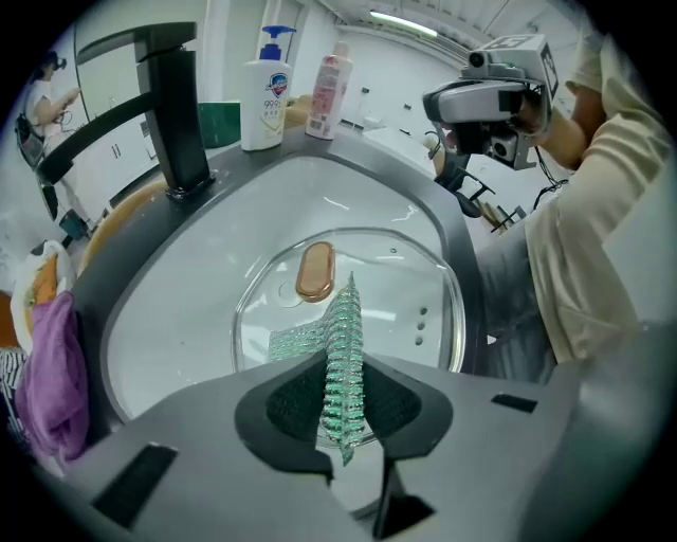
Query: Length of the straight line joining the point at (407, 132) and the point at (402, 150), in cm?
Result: 227.6 centimeters
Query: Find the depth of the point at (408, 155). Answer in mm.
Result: 1189 millimeters
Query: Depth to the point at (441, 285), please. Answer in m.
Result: 0.198 meters
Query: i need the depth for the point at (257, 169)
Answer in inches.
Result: 7.5 inches
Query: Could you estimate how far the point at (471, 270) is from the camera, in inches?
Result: 8.8 inches
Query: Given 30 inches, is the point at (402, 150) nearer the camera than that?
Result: no
